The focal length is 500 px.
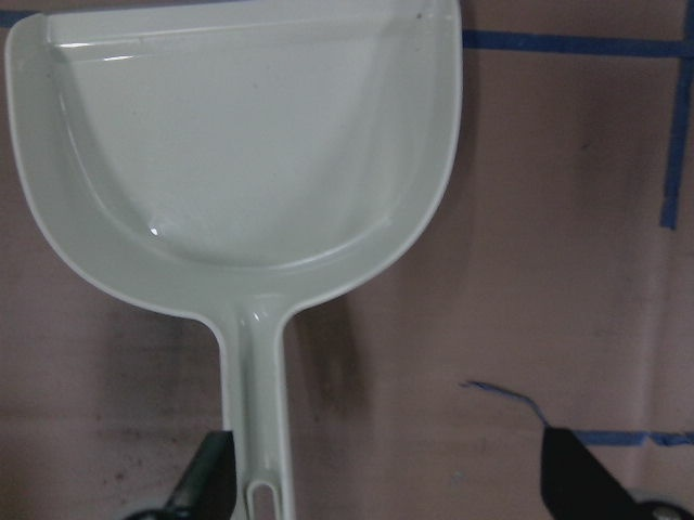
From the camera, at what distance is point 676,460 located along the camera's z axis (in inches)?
12.74

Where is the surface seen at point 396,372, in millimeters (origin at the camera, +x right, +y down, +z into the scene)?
(29, 70, 313)

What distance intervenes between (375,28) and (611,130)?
15.1 cm

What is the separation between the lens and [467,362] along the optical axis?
31.3 cm

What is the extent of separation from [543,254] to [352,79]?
154 millimetres

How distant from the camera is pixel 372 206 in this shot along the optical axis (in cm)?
29.7

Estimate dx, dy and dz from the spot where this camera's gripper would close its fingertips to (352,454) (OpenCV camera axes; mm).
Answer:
(-9, 65, 158)

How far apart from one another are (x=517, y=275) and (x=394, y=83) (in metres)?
0.136

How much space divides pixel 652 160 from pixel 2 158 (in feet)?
1.259

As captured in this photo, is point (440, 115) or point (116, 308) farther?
point (116, 308)

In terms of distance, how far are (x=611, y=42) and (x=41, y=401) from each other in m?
0.405

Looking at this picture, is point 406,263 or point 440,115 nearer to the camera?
point 440,115

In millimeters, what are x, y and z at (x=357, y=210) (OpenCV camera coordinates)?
(5, -29, 298)

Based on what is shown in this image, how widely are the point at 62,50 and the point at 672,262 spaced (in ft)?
1.250

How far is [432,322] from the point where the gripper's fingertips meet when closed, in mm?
155

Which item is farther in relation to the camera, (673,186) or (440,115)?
(673,186)

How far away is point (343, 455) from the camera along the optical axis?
31.8 cm

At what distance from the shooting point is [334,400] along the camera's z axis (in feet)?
1.029

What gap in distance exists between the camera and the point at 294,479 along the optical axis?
31.9cm

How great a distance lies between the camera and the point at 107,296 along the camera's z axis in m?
0.304

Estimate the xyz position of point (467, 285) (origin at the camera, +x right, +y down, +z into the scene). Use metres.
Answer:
(0.072, 0.015, 0.307)

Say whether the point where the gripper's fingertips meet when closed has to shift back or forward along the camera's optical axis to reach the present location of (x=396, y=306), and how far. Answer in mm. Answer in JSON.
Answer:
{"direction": "forward", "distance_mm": 148}

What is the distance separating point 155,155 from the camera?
292 mm

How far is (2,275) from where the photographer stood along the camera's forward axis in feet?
0.987

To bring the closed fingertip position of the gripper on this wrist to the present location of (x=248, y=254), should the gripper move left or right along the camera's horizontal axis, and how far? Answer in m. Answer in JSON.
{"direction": "left", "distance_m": 0.072}
